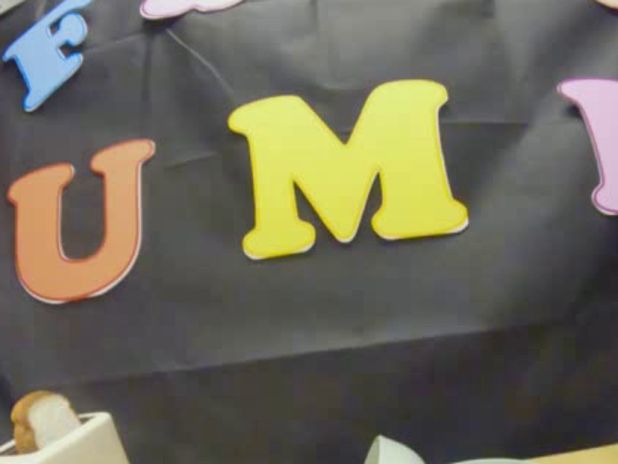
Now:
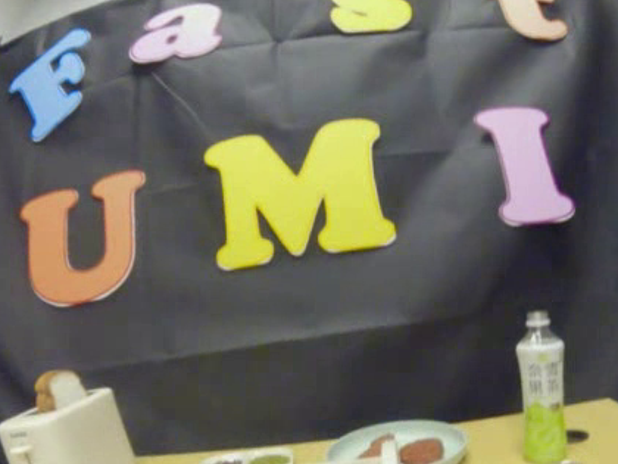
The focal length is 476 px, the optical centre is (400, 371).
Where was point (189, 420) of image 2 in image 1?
[208, 447]
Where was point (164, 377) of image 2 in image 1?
[177, 393]
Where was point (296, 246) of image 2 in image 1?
[344, 231]
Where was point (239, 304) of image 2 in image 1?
[271, 302]
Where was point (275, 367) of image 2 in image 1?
[318, 383]
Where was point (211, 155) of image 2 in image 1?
[237, 119]
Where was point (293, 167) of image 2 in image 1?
[340, 133]
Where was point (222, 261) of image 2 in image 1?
[251, 248]
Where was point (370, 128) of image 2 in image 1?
[434, 91]
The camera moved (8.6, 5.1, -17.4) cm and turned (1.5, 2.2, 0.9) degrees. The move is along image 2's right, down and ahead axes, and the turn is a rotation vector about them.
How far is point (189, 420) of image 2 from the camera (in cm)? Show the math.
Same point in image 1: (208, 447)
Lens distortion: too large to triangulate
Depth ≈ 89.1 cm
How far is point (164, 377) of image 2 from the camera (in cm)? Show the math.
Same point in image 1: (177, 393)
Lens distortion: too large to triangulate
Depth ≈ 87.3 cm
